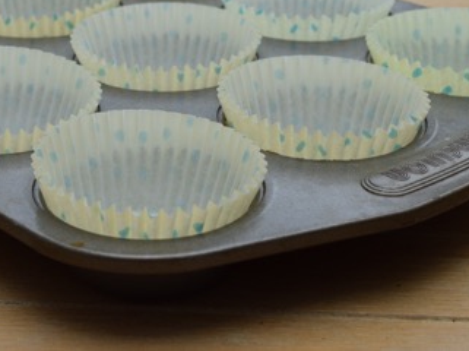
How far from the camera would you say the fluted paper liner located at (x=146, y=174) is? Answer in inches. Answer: Its depth is about 24.8 inches.
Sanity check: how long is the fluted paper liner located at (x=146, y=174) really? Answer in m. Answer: Best guess, 0.075 meters.
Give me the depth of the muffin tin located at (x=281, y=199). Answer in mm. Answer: Close to 602 millimeters.
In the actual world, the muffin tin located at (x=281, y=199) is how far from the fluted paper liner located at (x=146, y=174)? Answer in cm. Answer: approx 5.1 centimeters
